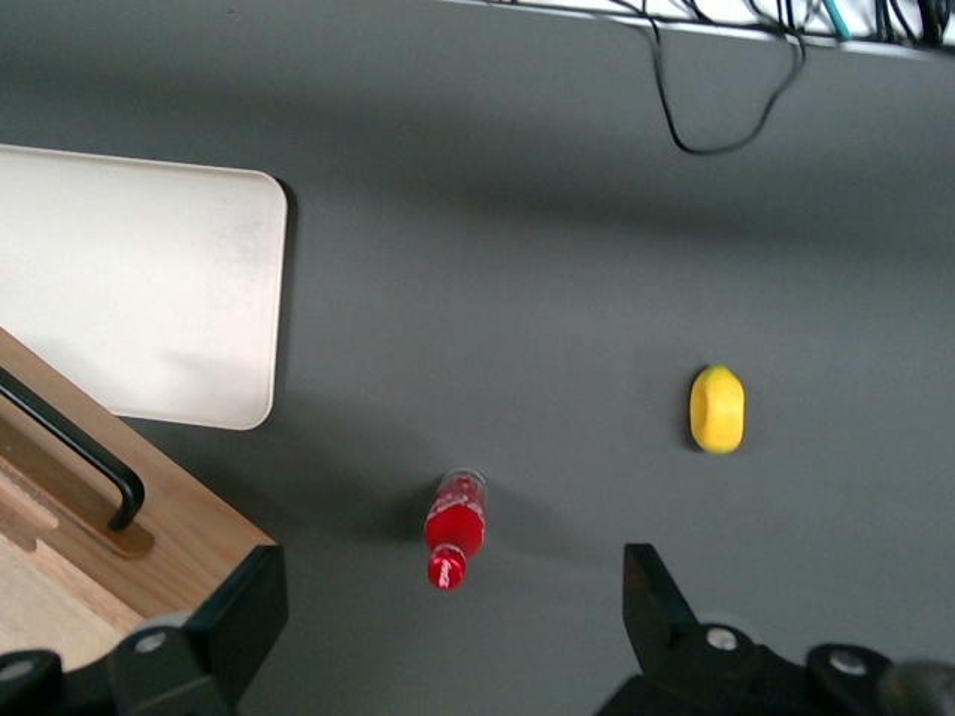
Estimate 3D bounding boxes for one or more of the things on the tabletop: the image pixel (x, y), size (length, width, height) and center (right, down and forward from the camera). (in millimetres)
1. red bottle: [455, 521]; [47, 40, 188]; [-18, 142, 520] mm
2. yellow object: [716, 406]; [84, 42, 51]; [236, 51, 570] mm

